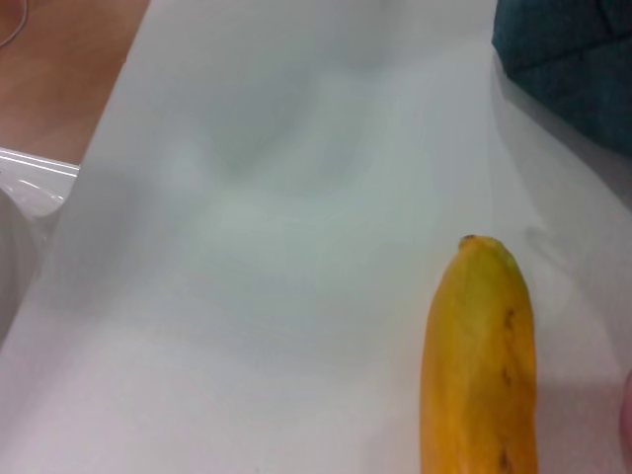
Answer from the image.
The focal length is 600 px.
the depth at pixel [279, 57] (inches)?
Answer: 10.7 inches
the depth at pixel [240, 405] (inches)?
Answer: 8.8 inches
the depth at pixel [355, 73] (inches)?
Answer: 10.6 inches
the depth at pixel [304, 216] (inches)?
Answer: 9.8 inches
